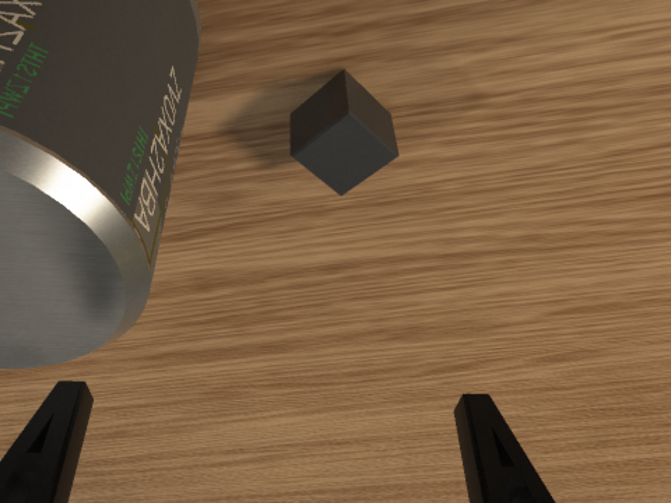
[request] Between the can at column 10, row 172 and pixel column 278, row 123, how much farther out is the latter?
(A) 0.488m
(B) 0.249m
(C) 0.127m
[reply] (C)
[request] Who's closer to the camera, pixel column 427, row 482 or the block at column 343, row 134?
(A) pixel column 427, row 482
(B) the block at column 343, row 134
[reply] (B)
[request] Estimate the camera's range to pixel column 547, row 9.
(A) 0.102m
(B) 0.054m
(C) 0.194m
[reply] (C)
